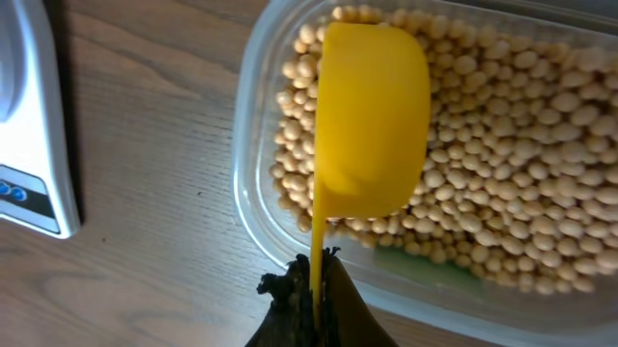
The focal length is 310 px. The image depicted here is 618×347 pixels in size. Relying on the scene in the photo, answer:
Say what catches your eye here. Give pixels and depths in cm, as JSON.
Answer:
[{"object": "bright yellow scoop", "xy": [372, 121], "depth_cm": 9.3}, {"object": "beans", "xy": [502, 193], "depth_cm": 12.5}]

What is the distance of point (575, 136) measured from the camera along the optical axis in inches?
4.28

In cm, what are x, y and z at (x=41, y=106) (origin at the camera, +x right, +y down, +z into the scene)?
(-16.3, -4.0, 19.1)

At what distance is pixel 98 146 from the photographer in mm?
220

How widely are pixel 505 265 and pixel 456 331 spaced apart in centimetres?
3.5

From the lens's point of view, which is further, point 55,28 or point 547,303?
point 55,28

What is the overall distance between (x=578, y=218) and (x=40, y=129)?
0.29m

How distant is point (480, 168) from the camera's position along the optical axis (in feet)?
0.41

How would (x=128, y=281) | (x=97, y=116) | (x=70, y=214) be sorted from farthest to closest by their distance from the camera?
1. (x=128, y=281)
2. (x=70, y=214)
3. (x=97, y=116)

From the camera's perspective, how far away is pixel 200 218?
0.733ft

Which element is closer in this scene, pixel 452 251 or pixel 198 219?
pixel 452 251

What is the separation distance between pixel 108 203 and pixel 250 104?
191 mm

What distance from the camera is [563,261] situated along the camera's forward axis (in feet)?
0.40

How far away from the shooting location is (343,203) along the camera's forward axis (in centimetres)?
9.8

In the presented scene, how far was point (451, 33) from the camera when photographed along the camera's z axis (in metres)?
0.11

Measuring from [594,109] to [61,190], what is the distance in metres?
0.30

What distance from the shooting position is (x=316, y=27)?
0.11 metres

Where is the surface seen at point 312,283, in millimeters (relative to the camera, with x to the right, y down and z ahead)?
(2, 29, 80)
